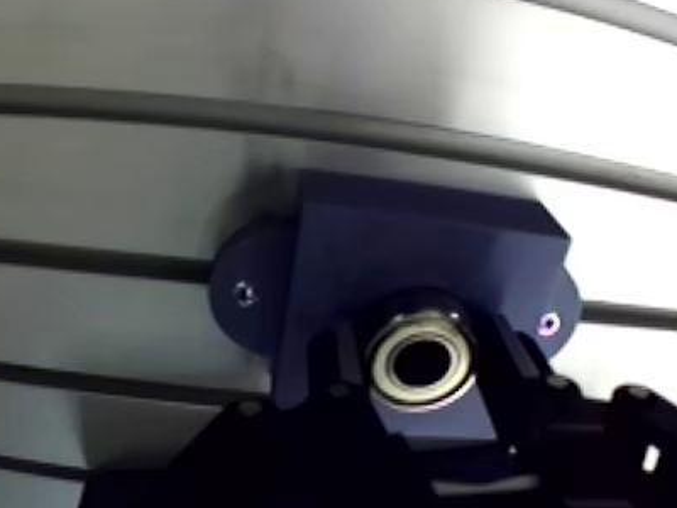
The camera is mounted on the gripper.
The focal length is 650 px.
For the log: distance between the point at (474, 88) and the point at (561, 41) (mm)? Tell me briefly.
approx 29 mm
From this vantage point, how far off is the point at (561, 41) (mm)? Tell me briefly.
Depth: 170 mm.
If you measured straight from the point at (522, 363) to the point at (39, 378) with a ruler, what would you get (mm)? Tell me briefly.
166 mm
How far away does the point at (488, 114) sit from the point where this was shot (mm)? Tell me briefly.
Somewhere near 179 mm.
distance the point at (500, 226) and the point at (264, 61)
I need it in mm. Tell me briefly.
My estimate is 76 mm.
Let me know the depth of the point at (500, 226). I need it in mm. Tell me briefly.
It's about 172 mm away.
